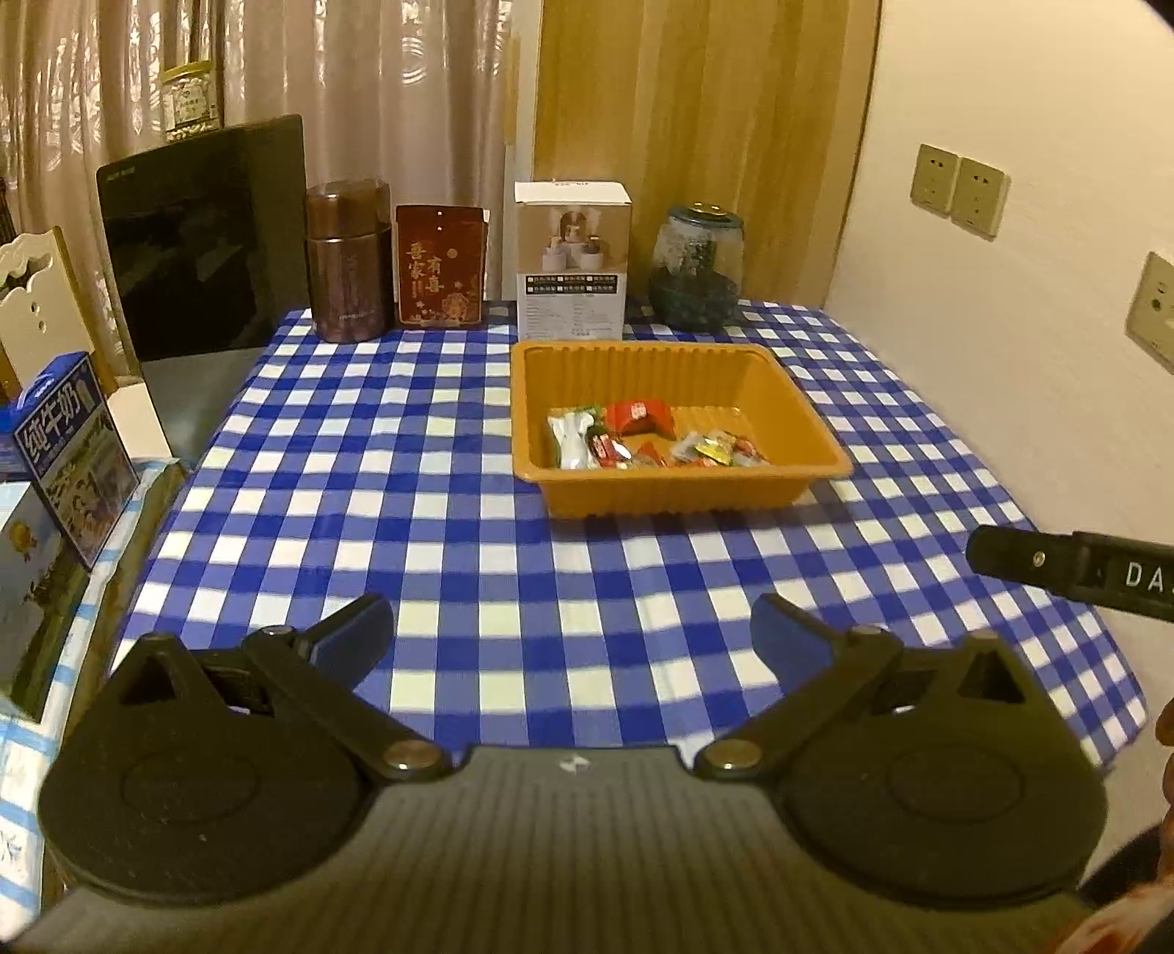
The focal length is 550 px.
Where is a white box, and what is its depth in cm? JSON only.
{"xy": [572, 227], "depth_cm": 58.5}
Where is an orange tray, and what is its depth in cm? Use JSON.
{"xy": [735, 389], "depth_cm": 57.1}
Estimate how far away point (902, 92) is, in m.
0.55
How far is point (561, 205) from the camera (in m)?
0.57
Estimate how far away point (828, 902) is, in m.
0.04
